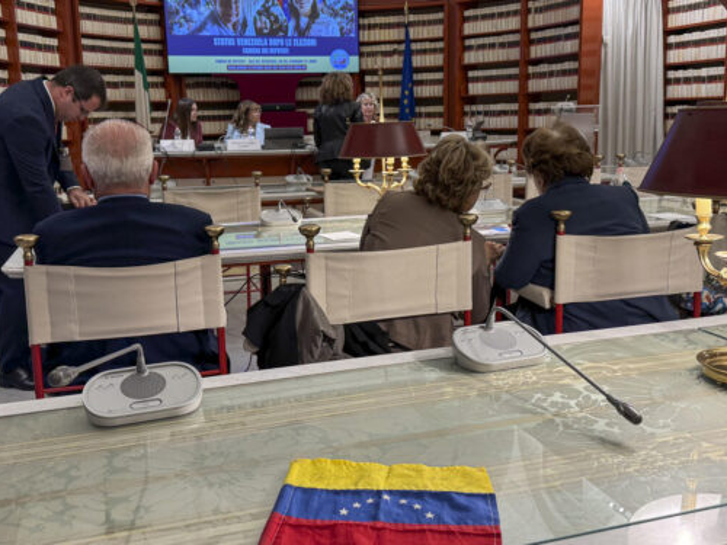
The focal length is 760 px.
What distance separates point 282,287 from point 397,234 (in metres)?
0.73

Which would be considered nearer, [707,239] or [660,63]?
[707,239]

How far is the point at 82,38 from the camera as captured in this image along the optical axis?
8.92 m

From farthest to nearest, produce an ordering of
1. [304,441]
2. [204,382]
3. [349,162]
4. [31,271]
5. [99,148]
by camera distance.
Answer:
[349,162], [99,148], [31,271], [204,382], [304,441]

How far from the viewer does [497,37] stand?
9.66 metres

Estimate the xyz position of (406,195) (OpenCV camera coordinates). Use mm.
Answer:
(154, -277, 2724)

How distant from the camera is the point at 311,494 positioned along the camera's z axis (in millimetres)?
960

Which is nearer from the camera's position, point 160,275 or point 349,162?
point 160,275

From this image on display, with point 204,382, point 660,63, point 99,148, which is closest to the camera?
point 204,382

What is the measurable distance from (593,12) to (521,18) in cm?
106

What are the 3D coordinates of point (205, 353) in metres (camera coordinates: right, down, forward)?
(-0.48, 0.25, 2.33)

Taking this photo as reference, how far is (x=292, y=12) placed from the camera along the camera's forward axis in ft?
31.6

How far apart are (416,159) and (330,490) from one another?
688 centimetres

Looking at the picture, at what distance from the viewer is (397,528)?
0.89 meters

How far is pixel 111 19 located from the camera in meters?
9.15

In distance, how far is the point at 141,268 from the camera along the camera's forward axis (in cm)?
189

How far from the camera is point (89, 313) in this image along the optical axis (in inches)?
74.2

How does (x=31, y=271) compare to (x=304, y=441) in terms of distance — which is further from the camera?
(x=31, y=271)

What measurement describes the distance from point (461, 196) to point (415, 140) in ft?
2.40

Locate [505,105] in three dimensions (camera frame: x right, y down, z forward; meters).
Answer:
(1.84, -2.17, 9.83)

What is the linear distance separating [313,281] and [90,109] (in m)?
2.02

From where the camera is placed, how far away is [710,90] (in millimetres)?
8126

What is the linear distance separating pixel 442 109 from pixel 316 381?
30.5 ft
